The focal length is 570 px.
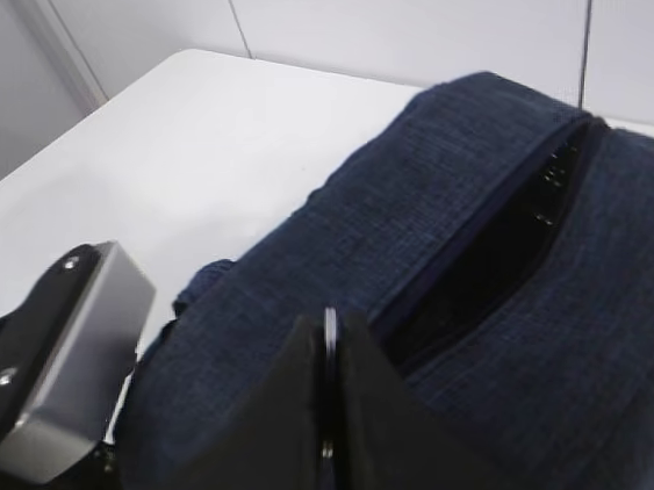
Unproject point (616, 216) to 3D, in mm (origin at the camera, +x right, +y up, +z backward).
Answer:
(87, 9, -172)

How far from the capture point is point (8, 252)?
1.820 ft

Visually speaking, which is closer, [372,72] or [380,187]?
[380,187]

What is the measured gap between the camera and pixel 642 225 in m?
0.168

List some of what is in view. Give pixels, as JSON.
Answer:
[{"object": "zipper", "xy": [481, 260]}]

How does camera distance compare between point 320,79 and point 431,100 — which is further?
point 320,79

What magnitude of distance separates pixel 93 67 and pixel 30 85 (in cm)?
14.1

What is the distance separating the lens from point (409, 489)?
64mm

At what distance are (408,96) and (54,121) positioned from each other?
787mm

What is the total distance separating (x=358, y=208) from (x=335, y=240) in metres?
0.015

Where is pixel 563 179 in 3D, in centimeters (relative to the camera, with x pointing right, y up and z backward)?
(8.2, 2.3, -19.6)

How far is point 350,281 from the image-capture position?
0.587ft

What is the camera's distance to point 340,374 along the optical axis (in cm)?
9.9

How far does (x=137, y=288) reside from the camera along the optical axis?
208 millimetres

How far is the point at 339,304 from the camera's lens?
6.85 inches

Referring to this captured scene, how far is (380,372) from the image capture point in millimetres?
94

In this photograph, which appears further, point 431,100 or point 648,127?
point 648,127
